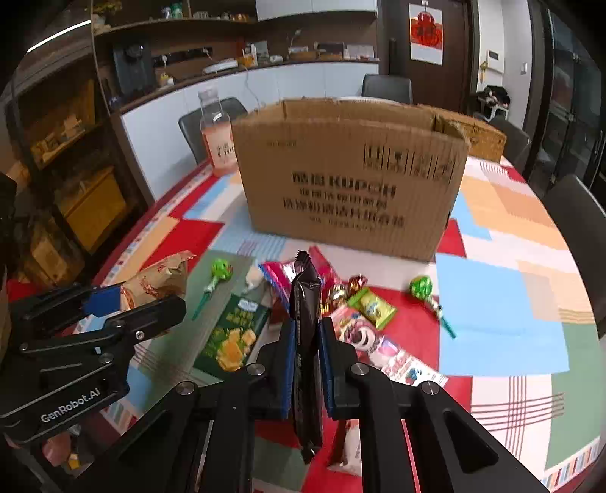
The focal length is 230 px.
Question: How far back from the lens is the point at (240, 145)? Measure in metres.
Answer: 0.21 m

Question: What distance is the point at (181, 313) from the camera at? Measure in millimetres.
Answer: 129 mm

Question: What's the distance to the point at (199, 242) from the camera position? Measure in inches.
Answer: 12 in

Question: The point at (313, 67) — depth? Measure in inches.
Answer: 58 in

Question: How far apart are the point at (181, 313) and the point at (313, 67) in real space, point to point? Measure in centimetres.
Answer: 213 cm

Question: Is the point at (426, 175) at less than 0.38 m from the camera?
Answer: yes

